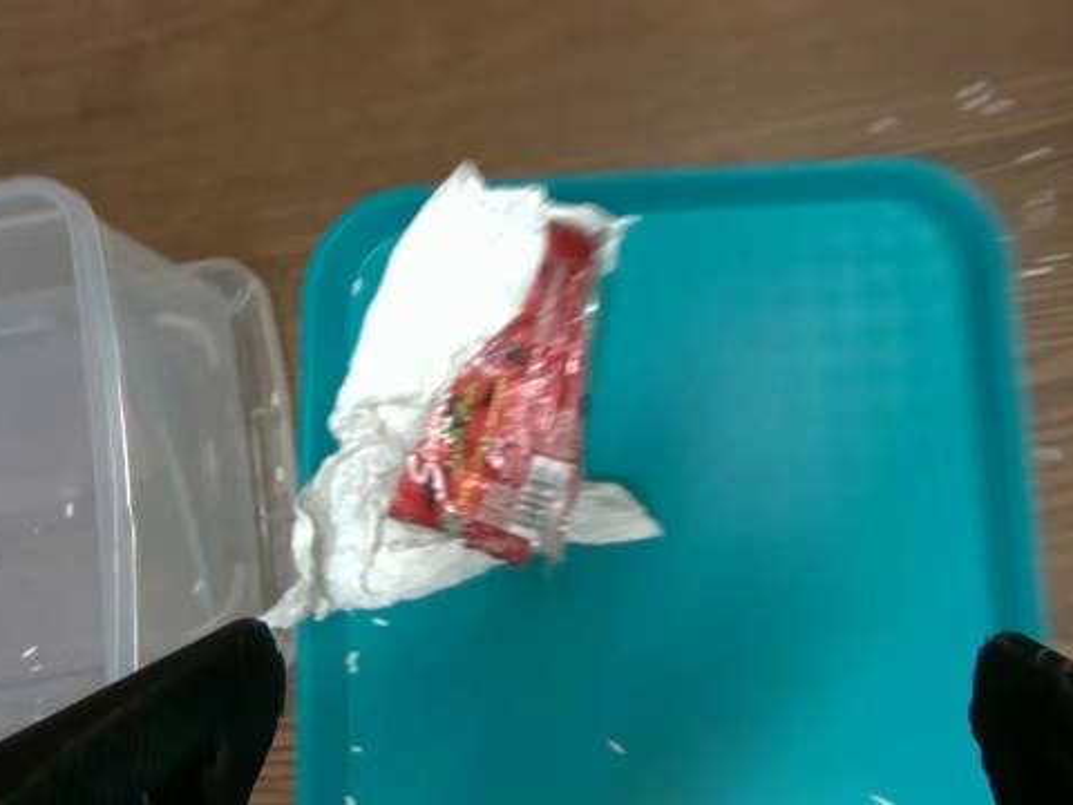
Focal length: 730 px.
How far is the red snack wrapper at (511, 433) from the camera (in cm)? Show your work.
Physical size ≈ 13.1 cm
Edge pixels: (469, 545), (588, 236)
Size in pixels = sqrt((588 - 469)^2 + (545 - 236)^2) = 331 px
Depth = focal length * physical size / size in pixels = 730 * 13.1 / 331 = 28.9 cm
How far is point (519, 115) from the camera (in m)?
0.336
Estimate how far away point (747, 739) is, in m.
0.299
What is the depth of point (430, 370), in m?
0.303
